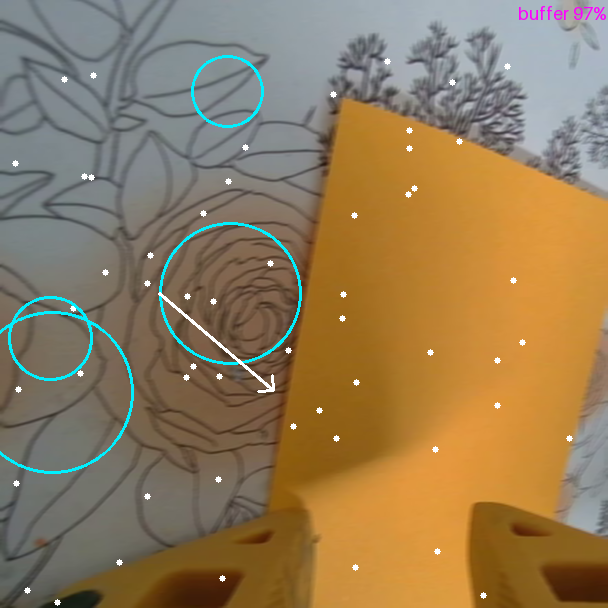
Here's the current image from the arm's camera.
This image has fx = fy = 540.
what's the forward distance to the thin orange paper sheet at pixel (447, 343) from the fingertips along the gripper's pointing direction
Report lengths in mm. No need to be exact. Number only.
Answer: 24
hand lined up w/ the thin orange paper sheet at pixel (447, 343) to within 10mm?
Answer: No.
